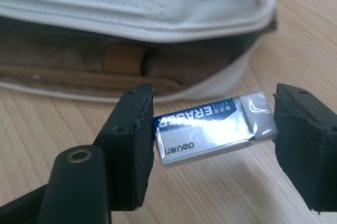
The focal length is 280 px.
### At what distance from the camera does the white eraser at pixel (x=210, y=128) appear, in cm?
8.8 centimeters

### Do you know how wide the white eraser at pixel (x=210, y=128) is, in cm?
1.6 centimeters

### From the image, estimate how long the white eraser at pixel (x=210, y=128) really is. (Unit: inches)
1.5 inches

